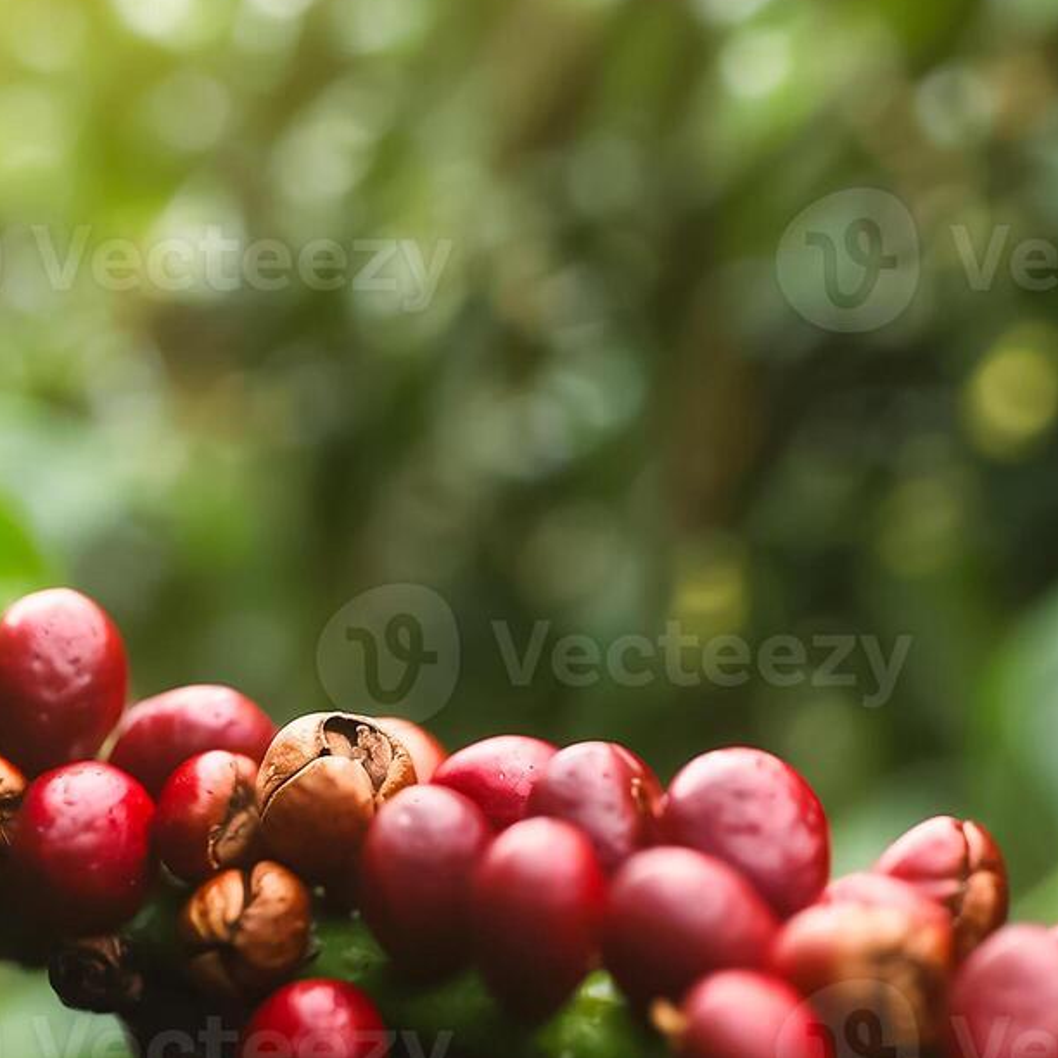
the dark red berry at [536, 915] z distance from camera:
6.6in.
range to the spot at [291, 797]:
7.0in.
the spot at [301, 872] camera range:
7.1in.
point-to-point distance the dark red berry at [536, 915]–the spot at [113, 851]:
1.3in.
